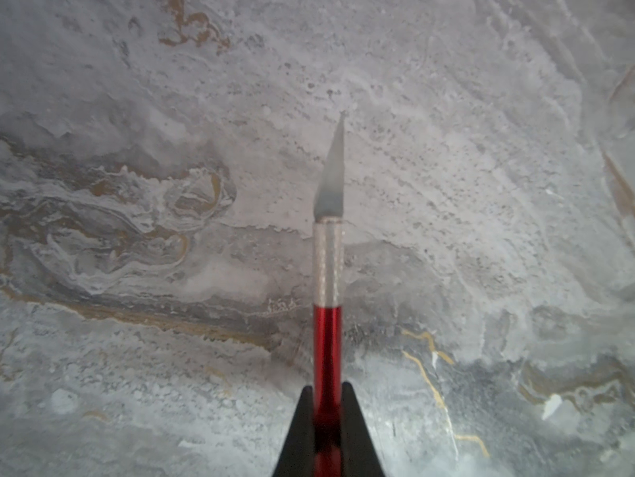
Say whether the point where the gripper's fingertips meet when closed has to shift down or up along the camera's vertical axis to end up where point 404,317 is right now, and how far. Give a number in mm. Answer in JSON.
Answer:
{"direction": "up", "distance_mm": 19}

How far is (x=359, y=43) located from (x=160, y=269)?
4.74 inches

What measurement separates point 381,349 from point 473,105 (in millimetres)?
108

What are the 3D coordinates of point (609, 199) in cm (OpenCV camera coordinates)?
(13.5, -1.7, 11.8)

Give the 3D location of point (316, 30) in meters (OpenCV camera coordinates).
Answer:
(0.000, -0.081, 0.112)

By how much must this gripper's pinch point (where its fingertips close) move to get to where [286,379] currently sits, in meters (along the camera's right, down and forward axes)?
(-0.017, 0.004, 0.020)

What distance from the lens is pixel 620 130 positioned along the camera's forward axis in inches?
4.64

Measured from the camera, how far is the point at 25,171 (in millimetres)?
110

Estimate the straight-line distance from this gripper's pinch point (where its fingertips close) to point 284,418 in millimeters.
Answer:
34

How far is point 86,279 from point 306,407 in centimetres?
10.1

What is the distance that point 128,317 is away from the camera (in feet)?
0.367

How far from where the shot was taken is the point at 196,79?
0.365 ft

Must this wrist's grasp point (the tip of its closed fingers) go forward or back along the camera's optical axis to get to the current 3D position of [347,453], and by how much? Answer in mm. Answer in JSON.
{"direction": "back", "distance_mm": 31}

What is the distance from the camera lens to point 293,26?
0.112m

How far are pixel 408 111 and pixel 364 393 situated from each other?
0.116 meters

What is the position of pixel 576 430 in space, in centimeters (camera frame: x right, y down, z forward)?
(12.4, 8.5, 12.0)

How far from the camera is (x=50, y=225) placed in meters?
0.110

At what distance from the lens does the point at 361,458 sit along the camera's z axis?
6.2 centimetres

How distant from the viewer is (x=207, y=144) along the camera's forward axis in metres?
0.112

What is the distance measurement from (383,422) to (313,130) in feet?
0.404

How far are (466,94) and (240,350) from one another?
0.466 ft

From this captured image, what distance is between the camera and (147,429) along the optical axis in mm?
113
